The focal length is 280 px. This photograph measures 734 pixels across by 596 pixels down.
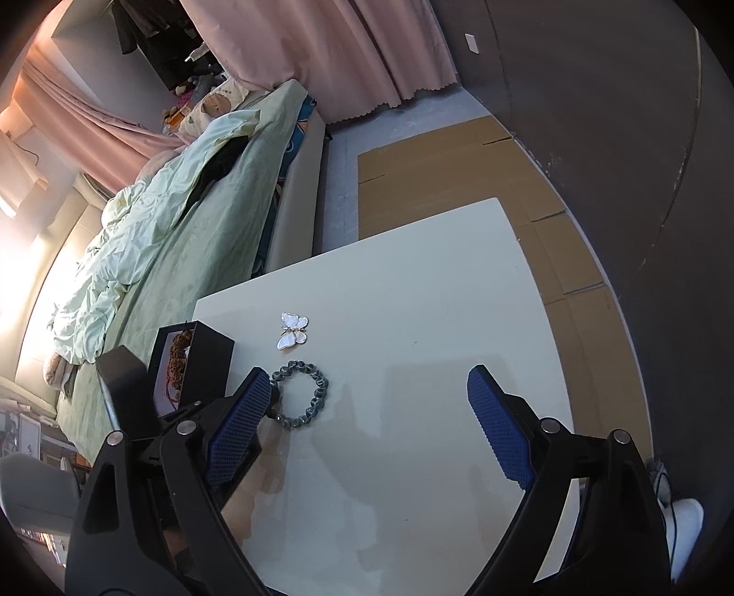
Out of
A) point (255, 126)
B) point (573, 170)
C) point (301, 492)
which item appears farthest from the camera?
point (255, 126)

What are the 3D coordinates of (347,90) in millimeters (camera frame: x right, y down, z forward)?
(-107, -1113, 1244)

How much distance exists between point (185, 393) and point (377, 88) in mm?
1600

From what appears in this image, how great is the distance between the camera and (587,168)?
1.587 feet

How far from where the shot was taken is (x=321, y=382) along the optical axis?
23.8 cm

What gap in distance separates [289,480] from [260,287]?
9.20 inches

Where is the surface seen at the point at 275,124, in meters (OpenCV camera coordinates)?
(-0.329, -0.606, 0.838)

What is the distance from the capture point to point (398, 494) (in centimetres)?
17.0

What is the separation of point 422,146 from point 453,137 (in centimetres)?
14.6

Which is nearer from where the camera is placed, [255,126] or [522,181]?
[255,126]

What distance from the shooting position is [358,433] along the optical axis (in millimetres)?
207

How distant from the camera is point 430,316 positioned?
0.230 m

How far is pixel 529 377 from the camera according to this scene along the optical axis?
0.171 m

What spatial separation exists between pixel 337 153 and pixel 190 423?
1.522 meters

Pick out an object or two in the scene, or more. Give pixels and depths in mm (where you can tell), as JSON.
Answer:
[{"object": "box", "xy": [206, 362], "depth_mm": 272}, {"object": "bracelet", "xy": [304, 389]}, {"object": "brooch", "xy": [291, 331], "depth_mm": 282}]

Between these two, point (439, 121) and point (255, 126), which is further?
point (439, 121)

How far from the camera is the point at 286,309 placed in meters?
0.306

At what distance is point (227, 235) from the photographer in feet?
1.729
